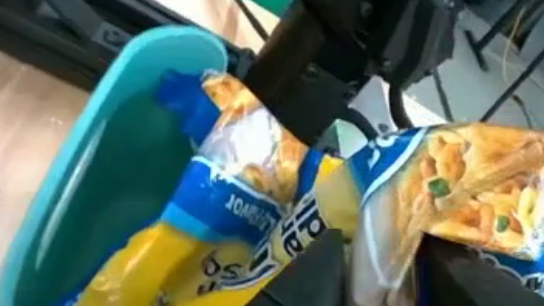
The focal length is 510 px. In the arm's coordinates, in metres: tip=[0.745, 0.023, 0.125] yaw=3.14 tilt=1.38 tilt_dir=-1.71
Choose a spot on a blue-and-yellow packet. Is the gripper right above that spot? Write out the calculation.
Blue-and-yellow packet: at (532, 221)
Going straight down, the gripper lands at: (393, 256)
Offset right in the picture ≈ 0.018 m
Offset up in the picture ≈ 0.001 m
Picture right, in the arm's axes = (cos(yaw), sin(yaw)) = (cos(3.14), sin(3.14)) = (-1.000, 0.002)
Picture up, in the arm's axes = (-sin(yaw), cos(yaw)) = (-0.002, -1.000)
Move = offset right × picture right + offset up × picture up = 0.018 × (-1.000, 0.002) + 0.001 × (-0.002, -1.000) = (-0.018, -0.001) m
Goal = tip + move = (0.745, 0.023) + (-0.018, -0.001) = (0.727, 0.022) m
Distance to move = √((-0.018)² + (-0.001)²) = 0.018 m
Lined up (within 0.02 m)? 0.018 < 0.02, so yes
